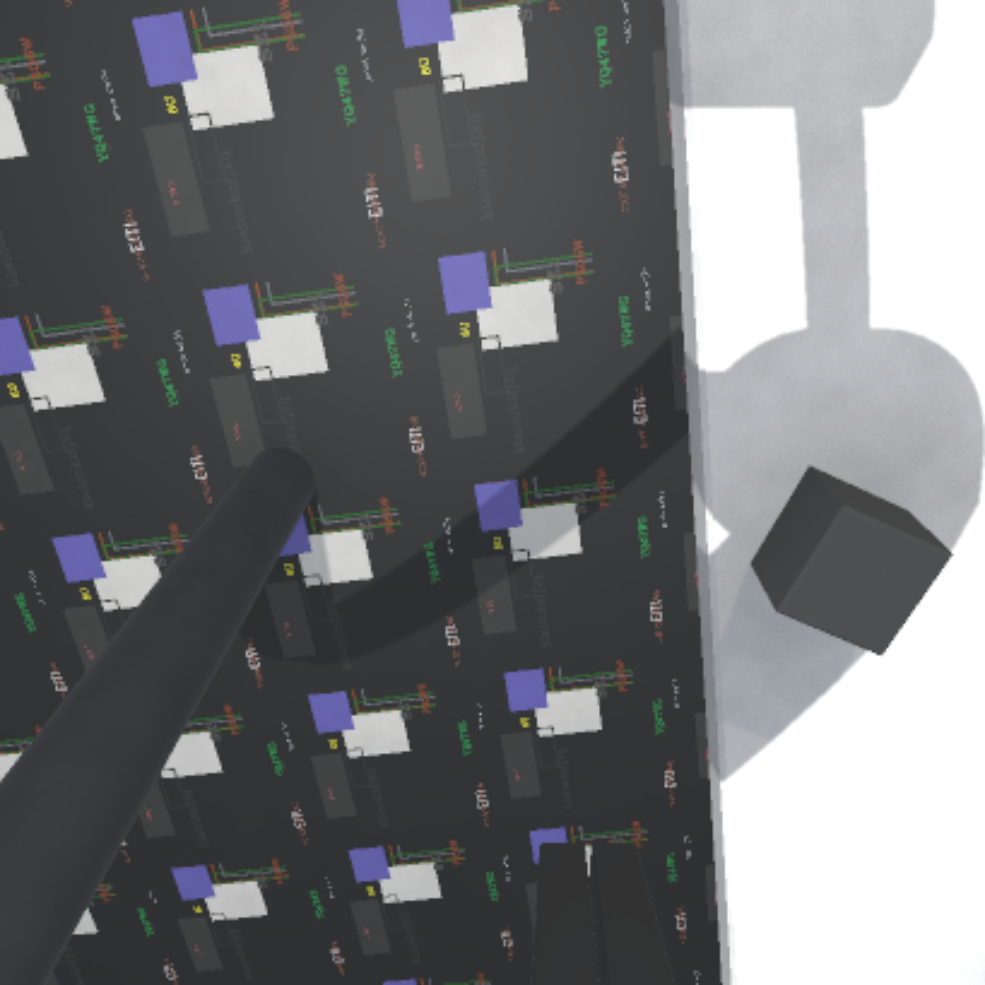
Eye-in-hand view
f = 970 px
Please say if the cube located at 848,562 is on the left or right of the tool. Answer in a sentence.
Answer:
The cube located at 848,562 lies to the gripper's right.
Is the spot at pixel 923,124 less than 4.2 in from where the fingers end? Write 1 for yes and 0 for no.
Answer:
0
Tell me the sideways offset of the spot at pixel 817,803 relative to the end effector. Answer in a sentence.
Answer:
The lateral move that lines the hand up with the spot at pixel 817,803 is 4.1 in to the right.
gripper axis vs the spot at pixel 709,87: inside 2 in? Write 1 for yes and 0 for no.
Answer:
0
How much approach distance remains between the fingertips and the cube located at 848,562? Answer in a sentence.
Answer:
The approach-axis offset between the TCP and the cube located at 848,562 is 6.3 in.
